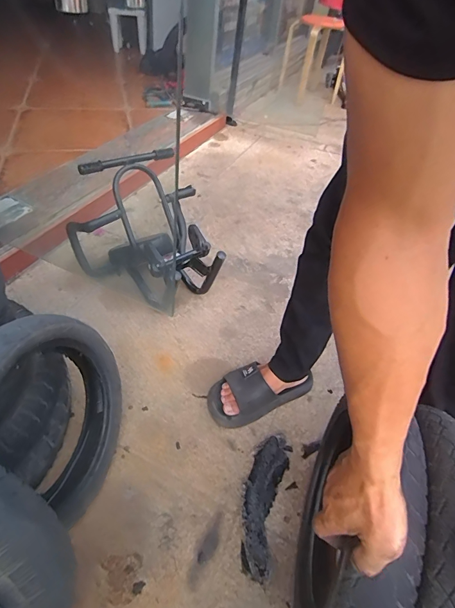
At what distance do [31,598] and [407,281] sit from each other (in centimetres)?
46.0

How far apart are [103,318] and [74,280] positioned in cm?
18.7

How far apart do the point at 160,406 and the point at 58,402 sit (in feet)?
0.690

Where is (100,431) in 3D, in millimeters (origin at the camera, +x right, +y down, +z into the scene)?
(-241, 239, 678)

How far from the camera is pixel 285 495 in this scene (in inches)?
27.71

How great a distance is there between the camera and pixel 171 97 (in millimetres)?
1889

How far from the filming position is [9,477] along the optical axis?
390 millimetres

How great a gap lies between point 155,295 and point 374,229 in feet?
2.238

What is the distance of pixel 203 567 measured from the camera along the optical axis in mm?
613

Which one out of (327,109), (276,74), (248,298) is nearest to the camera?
(248,298)

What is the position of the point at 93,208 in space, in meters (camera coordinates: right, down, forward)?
(-0.452, -0.321, 1.186)

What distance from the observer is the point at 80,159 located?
1.330 m

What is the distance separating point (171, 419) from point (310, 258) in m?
0.440

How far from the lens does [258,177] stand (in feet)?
5.271

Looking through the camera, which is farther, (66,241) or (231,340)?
(66,241)

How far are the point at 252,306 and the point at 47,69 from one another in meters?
2.084

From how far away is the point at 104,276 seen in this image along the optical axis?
3.284ft

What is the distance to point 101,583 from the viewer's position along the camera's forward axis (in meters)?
0.579

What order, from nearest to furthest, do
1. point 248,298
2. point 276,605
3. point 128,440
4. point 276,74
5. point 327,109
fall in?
point 276,605
point 128,440
point 248,298
point 327,109
point 276,74

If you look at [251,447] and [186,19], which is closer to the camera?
[251,447]

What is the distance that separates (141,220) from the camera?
50.22 inches

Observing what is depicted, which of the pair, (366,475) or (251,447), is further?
(251,447)

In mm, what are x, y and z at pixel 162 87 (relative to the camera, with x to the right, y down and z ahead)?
(-362, -1197, 1956)
